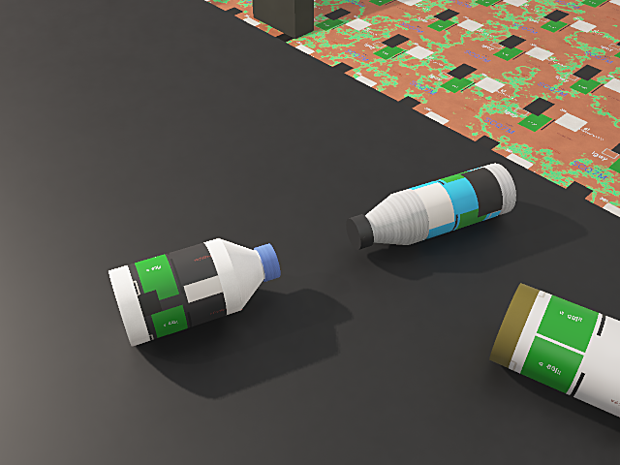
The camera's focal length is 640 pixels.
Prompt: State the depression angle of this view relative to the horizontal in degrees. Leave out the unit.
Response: 44

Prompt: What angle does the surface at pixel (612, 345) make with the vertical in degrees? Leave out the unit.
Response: 74

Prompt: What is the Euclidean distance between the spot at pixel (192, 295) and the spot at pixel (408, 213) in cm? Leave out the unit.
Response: 20.4

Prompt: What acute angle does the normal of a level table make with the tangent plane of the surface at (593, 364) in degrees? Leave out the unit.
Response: 41

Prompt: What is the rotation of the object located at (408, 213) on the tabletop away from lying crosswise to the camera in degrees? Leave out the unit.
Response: 24

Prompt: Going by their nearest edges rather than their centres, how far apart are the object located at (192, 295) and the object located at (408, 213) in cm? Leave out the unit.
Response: 7.9

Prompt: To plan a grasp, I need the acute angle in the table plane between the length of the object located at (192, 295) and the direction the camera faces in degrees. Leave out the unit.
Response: 67

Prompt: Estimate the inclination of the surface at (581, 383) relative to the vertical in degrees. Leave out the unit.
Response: 11

